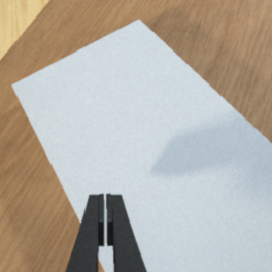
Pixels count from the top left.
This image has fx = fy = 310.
Seen from the camera, which is farther off, the surface at (57, 107) or the surface at (83, 179)?
a: the surface at (57, 107) b: the surface at (83, 179)
a
Range to the box at pixel (215, 211)?
a: 155 mm b: 221 mm
a
What's the depth to the surface at (191, 230)?
a: 152 mm b: 78 mm
a
